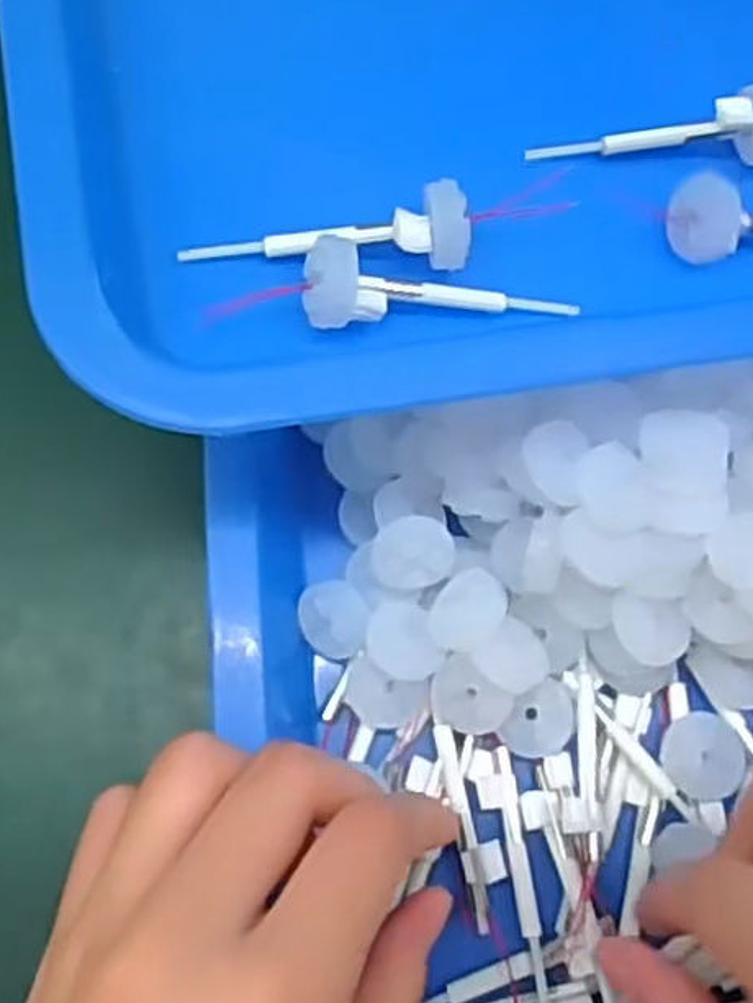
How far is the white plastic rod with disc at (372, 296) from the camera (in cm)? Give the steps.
Edge pixels: (303, 308), (579, 308)
Actual span: about 6.4 cm
Span in pixels = 579 - 303 = 276 px
Focal length: about 1050 px
Depth = focal length * actual span / span in pixels = 1050 * 6.4 / 276 = 24.3 cm
